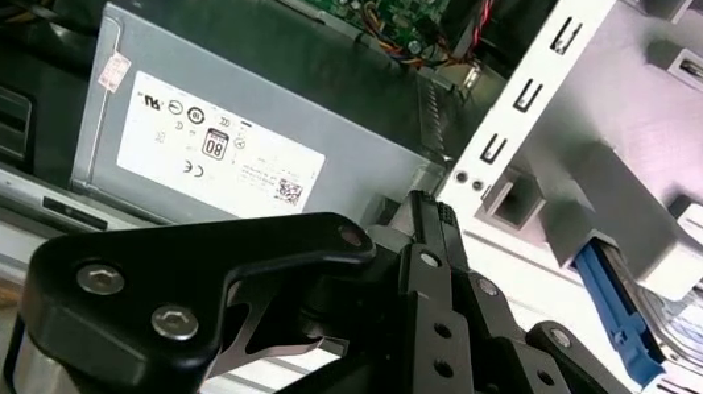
- Let me know the depth of the white printed sticker at (x=185, y=144). Report lengths in centimetres.
= 20.9
- Let me know the depth of the grey metal box. Report lengths in centimetres.
= 20.0
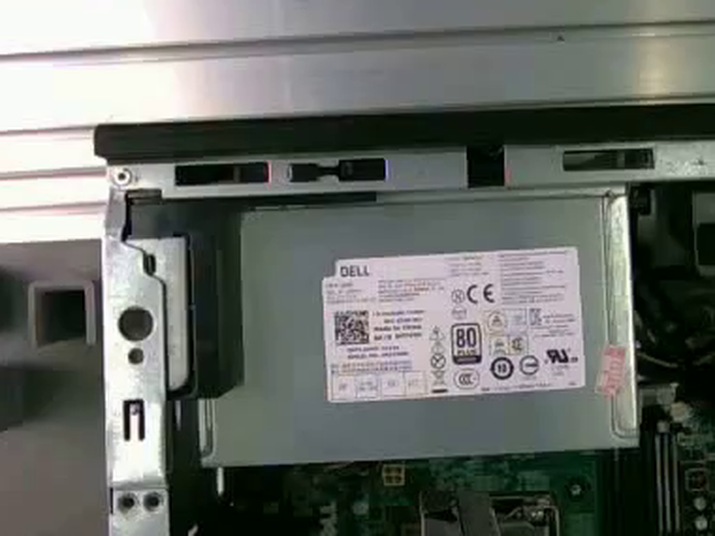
- Let me know the depth of the grey metal box. Report lengths in centimetres.
= 22.0
- Let me know the depth of the white printed sticker at (x=471, y=322). Report lengths in centimetres.
= 22.3
